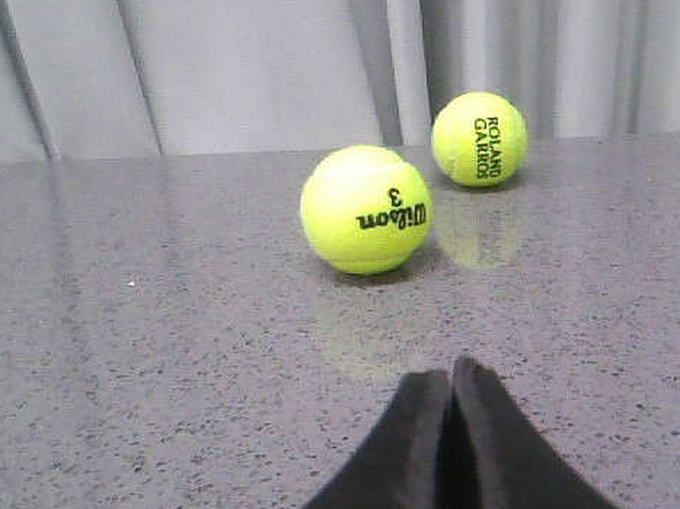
<question>Does the Wilson ball @ (367,210) measure less than 10 centimeters from side to side?</question>
<answer>Yep</answer>
